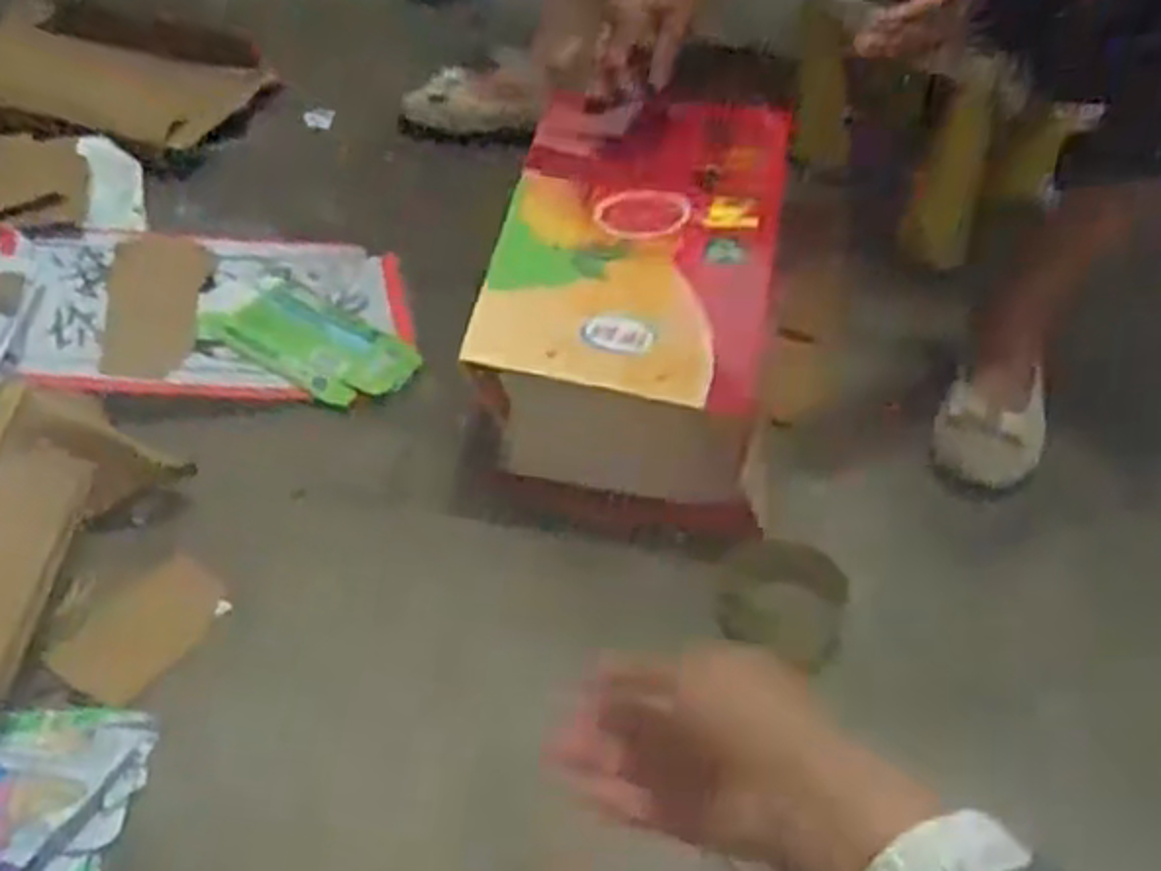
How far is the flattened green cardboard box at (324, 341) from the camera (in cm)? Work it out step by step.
Endpoints: (199, 313), (422, 361)
Actual span: about 20.7 cm
Span in the image = sqrt((422 - 199)^2 + (361 - 313)^2) = 228 px
Focal length: about 1230 px
Depth = focal length * actual span / span in the image = 1230 * 20.7 / 228 = 111.7 cm
